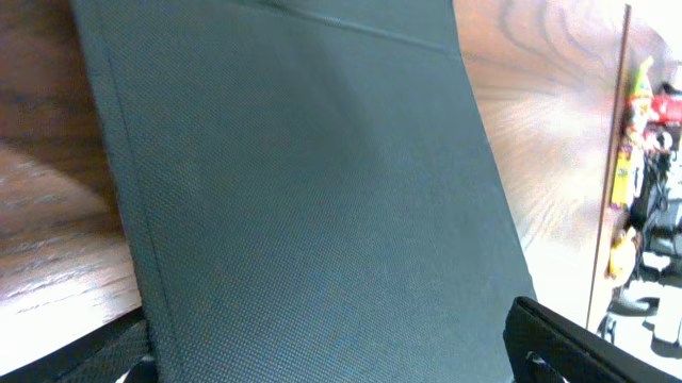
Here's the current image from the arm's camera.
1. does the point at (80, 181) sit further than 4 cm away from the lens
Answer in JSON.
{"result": true}
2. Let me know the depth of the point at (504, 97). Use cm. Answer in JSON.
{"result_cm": 31.6}
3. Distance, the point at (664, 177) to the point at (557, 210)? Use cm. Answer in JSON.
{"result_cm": 105.1}
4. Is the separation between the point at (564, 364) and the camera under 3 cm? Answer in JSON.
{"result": false}
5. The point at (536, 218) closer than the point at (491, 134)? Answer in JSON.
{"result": false}
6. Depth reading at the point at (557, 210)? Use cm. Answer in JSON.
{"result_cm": 50.0}
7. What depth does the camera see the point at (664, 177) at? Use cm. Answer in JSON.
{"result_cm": 118.2}
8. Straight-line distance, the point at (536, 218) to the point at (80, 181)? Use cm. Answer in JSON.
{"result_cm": 46.2}
